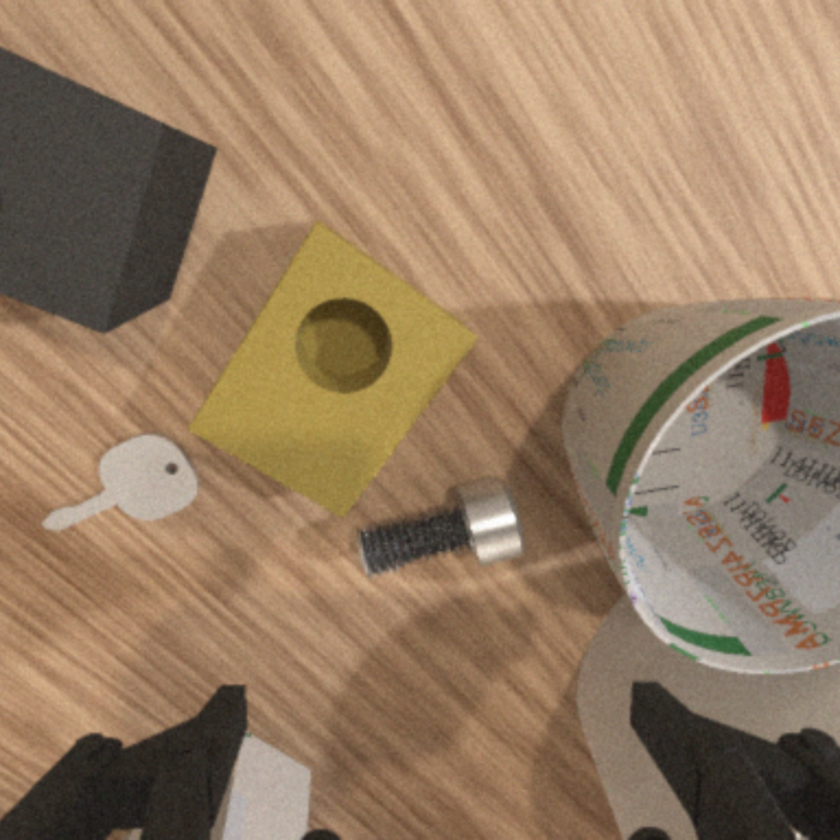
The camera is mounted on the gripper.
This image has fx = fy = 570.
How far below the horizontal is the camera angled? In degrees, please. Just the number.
68
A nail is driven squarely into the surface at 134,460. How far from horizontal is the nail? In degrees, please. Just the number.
90
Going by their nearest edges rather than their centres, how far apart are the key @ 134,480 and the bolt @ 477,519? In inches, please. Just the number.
2.0
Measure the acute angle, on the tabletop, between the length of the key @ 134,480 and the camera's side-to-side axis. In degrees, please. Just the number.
23
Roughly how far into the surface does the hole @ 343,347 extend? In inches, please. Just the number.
0.7
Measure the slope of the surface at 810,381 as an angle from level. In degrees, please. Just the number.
77
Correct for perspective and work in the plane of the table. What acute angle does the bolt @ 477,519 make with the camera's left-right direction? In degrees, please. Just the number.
14
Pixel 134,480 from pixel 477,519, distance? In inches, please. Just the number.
4.0
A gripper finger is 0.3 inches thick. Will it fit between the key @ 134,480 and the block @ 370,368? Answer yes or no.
yes
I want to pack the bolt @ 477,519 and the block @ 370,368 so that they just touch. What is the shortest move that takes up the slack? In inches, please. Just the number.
0.5
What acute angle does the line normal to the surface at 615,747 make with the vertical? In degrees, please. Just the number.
87
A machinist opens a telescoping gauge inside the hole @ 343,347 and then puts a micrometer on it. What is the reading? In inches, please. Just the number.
0.9
